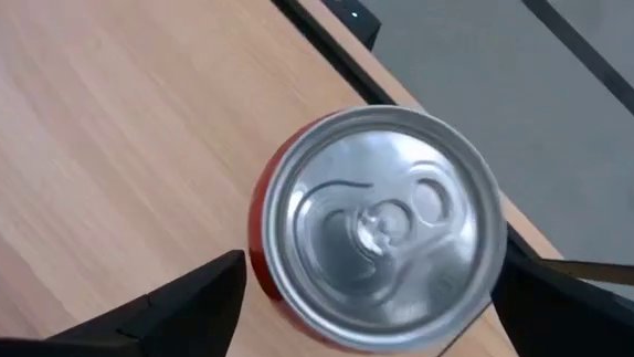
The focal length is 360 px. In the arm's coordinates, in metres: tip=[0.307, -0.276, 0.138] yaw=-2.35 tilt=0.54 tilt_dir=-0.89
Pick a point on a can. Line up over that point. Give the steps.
Can: at (377, 222)
Going straight down, the gripper lands at: (371, 262)
Error right in the image ≈ -0.003 m
Error up in the image ≈ 0.009 m
Image right, in the arm's axes = (cos(yaw), sin(yaw)) = (cos(-2.35), sin(-2.35)) = (-0.703, -0.711)
Image up, in the arm's axes = (-sin(yaw), cos(yaw)) = (0.711, -0.703)
Move = error right × image right + error up × image up = -0.003 × (-0.703, -0.711) + 0.009 × (0.711, -0.703) = (0.009, -0.004) m
Goal = tip + move = (0.307, -0.276) + (0.009, -0.004) = (0.316, -0.280) m
Distance to move = √(0.009² + (-0.004)²) = 0.010 m
Lined up before the move (within 0.02 m)? 0.010 < 0.02, so yes
